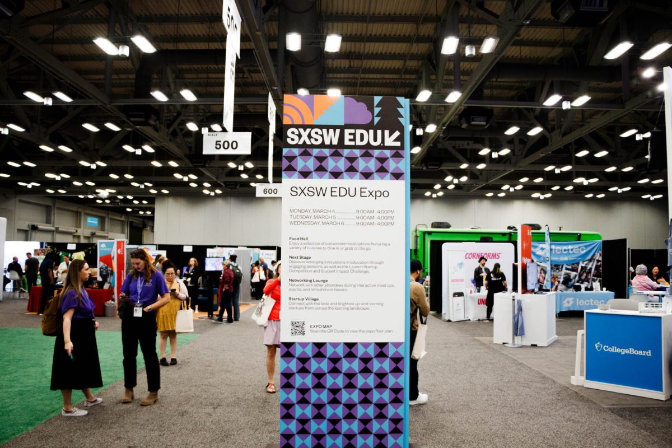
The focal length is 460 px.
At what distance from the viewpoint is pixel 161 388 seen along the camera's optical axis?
5.21 metres

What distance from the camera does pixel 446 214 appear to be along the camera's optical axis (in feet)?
78.5

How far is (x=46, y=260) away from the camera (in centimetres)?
1134

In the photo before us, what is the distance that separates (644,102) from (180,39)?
1024 cm

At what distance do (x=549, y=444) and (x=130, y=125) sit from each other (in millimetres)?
14608

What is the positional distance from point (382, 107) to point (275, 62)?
7522mm

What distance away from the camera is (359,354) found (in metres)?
2.73

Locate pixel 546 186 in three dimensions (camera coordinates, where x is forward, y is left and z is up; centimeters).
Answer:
(2358, -1078, 193)

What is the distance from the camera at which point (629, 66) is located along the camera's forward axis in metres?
10.1

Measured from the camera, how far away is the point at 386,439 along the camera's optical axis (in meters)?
2.72

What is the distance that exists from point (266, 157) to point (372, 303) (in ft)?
56.4

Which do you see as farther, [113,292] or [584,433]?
[113,292]

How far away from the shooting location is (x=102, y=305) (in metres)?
11.6

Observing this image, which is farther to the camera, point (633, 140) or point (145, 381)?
point (633, 140)

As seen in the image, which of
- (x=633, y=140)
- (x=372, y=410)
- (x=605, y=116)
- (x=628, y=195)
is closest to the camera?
(x=372, y=410)

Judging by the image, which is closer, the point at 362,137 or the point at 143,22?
the point at 362,137

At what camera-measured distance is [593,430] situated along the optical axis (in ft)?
13.2

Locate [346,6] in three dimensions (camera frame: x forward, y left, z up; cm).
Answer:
(872, -21, 411)

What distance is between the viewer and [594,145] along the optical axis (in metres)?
15.1

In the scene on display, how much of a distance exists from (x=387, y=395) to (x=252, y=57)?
8640 mm

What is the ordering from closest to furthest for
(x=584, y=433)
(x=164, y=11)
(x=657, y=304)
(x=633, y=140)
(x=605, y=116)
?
1. (x=584, y=433)
2. (x=657, y=304)
3. (x=164, y=11)
4. (x=605, y=116)
5. (x=633, y=140)

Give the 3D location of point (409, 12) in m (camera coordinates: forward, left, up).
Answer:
(8.96, -1.43, 4.11)

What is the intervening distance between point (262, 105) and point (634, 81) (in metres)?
10.1
